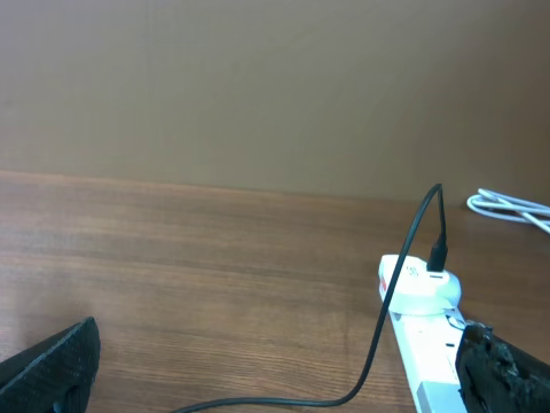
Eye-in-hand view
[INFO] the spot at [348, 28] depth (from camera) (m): 0.532
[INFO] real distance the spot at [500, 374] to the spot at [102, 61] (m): 0.633
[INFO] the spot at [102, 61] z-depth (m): 0.566
